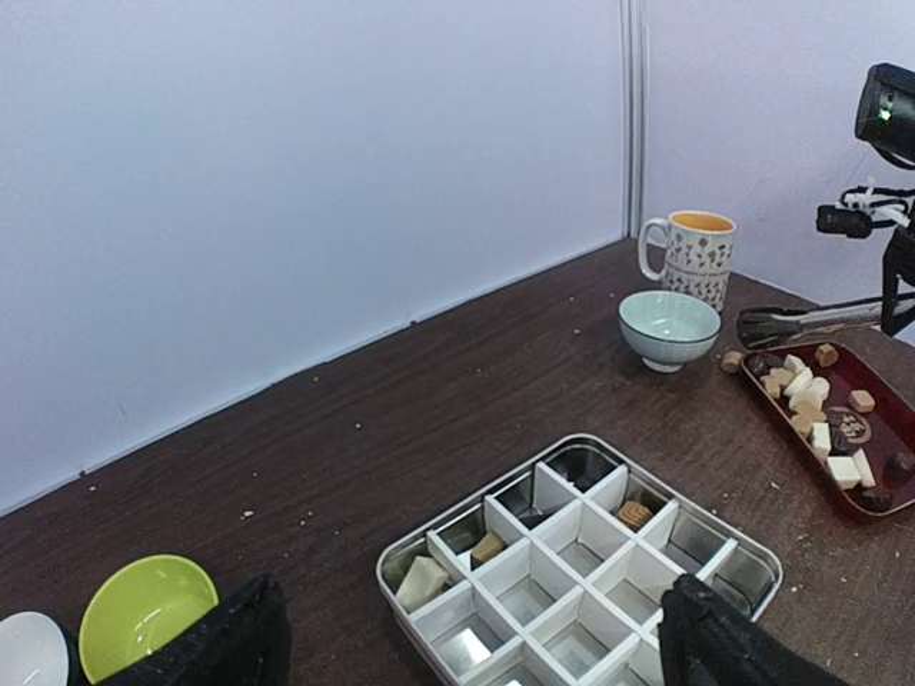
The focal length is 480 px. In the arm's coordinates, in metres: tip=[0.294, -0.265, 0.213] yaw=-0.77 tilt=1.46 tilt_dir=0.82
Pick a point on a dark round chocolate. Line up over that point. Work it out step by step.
Dark round chocolate: pixel (875, 499)
Going straight down, the gripper lands: below the picture
Gap right in the picture ~ 0.302 m
Gap up in the picture ~ 0.130 m
Picture right, in the arm's axes = (cos(yaw), sin(yaw)) = (cos(-0.77), sin(-0.77)) = (0.718, -0.696)
Picture up, in the arm's axes = (-sin(yaw), cos(yaw)) = (0.696, 0.718)
Move = gap right * picture right + gap up * picture up = 0.302 * (0.718, -0.696) + 0.130 * (0.696, 0.718) = (0.307, -0.117) m
New position = tip + move = (0.294, -0.265) + (0.307, -0.117) = (0.601, -0.382) m
Distance to move = sqrt(0.307**2 + (-0.117)**2) = 0.329 m
Lined up before the move (within 0.02 m)? 0.329 >= 0.02, so no
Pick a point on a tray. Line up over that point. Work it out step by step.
Tray: pixel (564, 608)
Going straight down, the gripper lands: below the picture
Gap right in the picture ~ 0.036 m
Gap up in the picture ~ 0.081 m
Picture right, in the arm's axes = (cos(yaw), sin(yaw)) = (cos(-0.77), sin(-0.77)) = (0.718, -0.696)
Picture up, in the arm's axes = (-sin(yaw), cos(yaw)) = (0.696, 0.718)
Move = gap right * picture right + gap up * picture up = 0.036 * (0.718, -0.696) + 0.081 * (0.696, 0.718) = (0.082, 0.033) m
New position = tip + move = (0.294, -0.265) + (0.082, 0.033) = (0.376, -0.232) m
Distance to move = sqrt(0.082**2 + 0.033**2) = 0.088 m
Lined up before the move (within 0.02 m)? 0.088 >= 0.02, so no
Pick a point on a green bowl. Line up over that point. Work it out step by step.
Green bowl: pixel (160, 593)
Going straight down, the gripper lands: below the picture
Gap right in the picture ~ -0.242 m
Gap up in the picture ~ 0.087 m
Picture right, in the arm's axes = (cos(yaw), sin(yaw)) = (cos(-0.77), sin(-0.77)) = (0.718, -0.696)
Picture up, in the arm's axes = (-sin(yaw), cos(yaw)) = (0.696, 0.718)
Move = gap right * picture right + gap up * picture up = -0.242 * (0.718, -0.696) + 0.087 * (0.696, 0.718) = (-0.113, 0.231) m
New position = tip + move = (0.294, -0.265) + (-0.113, 0.231) = (0.181, -0.034) m
Distance to move = sqrt((-0.113)**2 + 0.231**2) = 0.257 m
Lined up before the move (within 0.02 m)? 0.257 >= 0.02, so no
